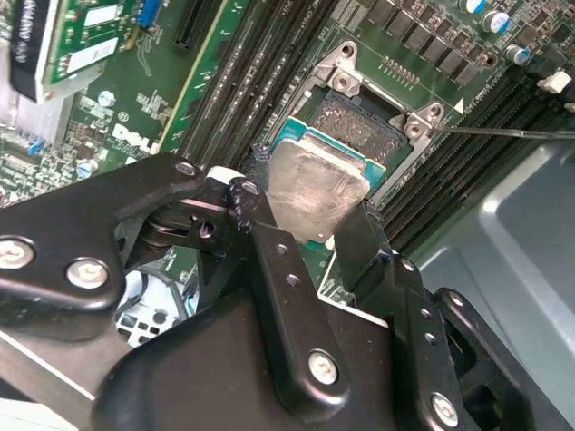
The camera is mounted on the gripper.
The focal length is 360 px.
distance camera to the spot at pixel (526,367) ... 15 centimeters
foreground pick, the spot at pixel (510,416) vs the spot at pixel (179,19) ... The spot at pixel (510,416)
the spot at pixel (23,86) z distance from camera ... 12 centimeters
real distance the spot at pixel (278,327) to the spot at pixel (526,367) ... 14 centimeters
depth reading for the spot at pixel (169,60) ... 17 centimeters
